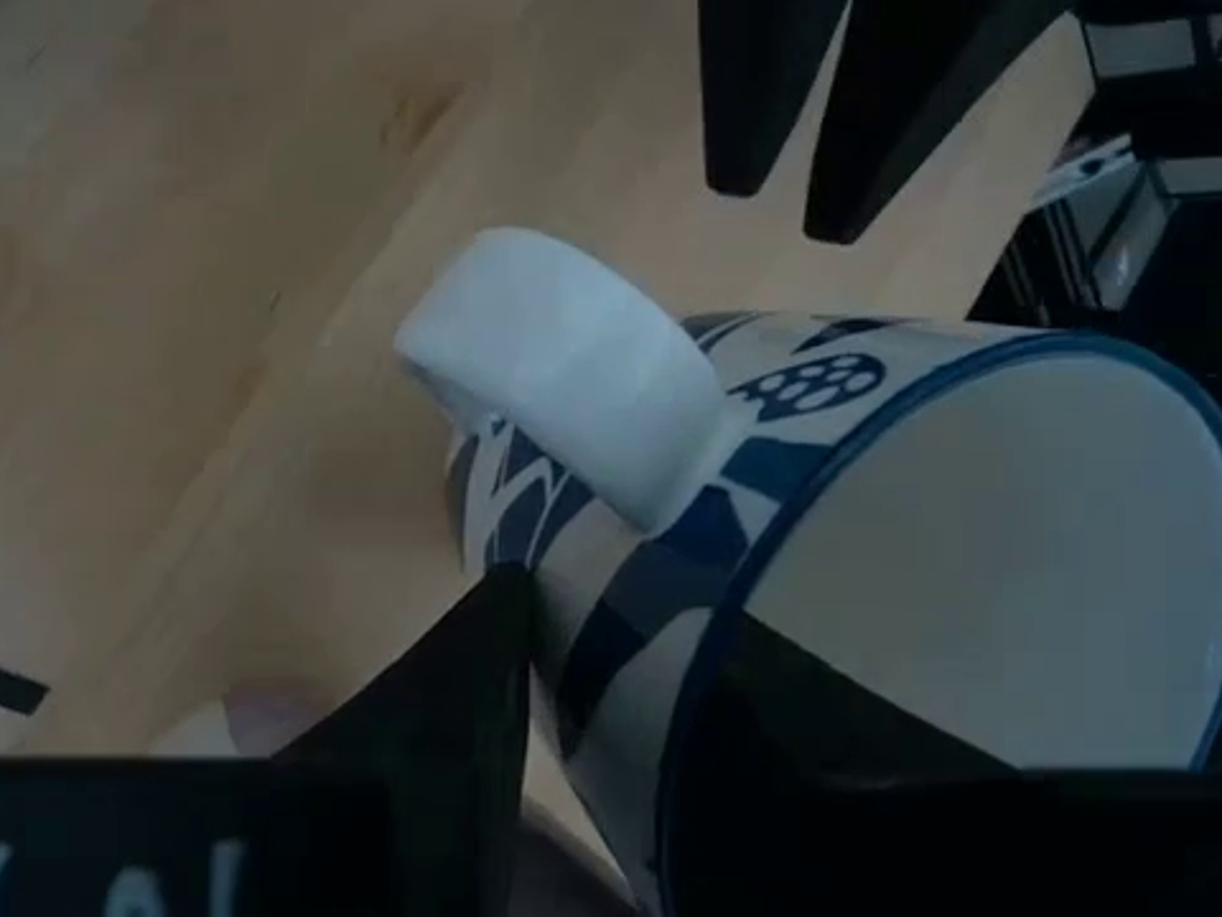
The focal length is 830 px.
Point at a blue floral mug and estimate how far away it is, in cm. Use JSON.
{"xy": [940, 495], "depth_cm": 12.0}
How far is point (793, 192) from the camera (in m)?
0.241
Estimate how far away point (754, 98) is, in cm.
14.0
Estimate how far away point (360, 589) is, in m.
0.188
